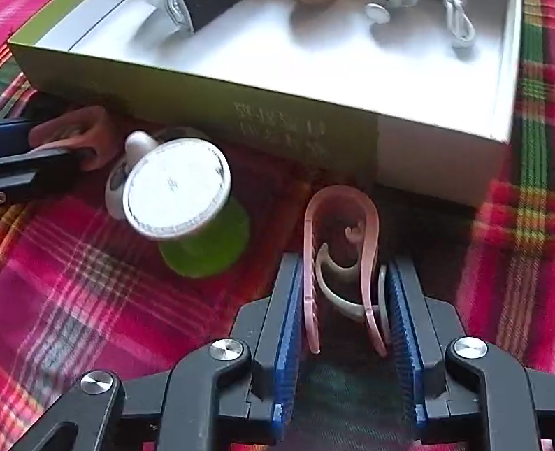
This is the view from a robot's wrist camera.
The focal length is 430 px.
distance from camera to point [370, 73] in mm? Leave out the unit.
175
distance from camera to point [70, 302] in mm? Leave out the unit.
146
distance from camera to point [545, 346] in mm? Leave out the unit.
108
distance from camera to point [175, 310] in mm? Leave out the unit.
138
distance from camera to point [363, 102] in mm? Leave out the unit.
167
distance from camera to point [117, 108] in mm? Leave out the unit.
184
